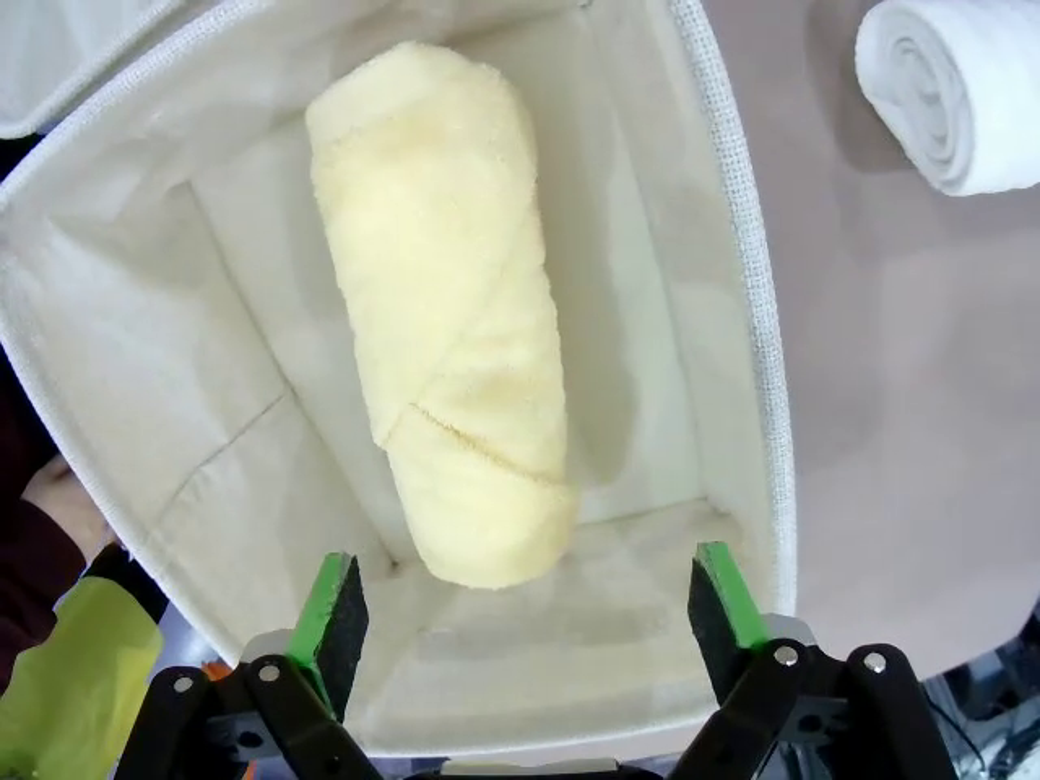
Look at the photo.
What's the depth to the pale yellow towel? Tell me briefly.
Around 0.210 meters.
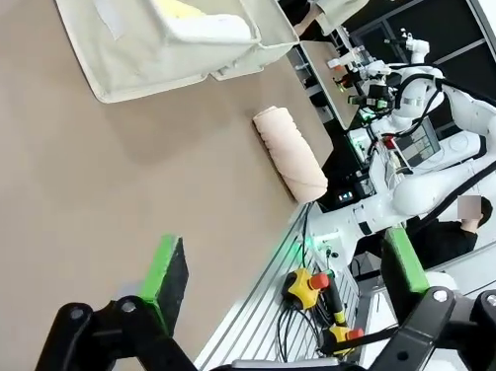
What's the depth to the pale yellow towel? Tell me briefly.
Around 0.526 meters.
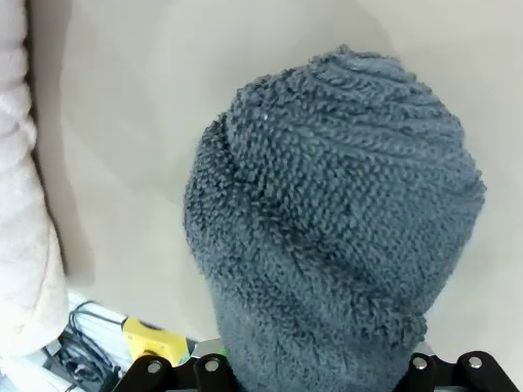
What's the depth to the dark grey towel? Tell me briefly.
Around 0.083 meters.
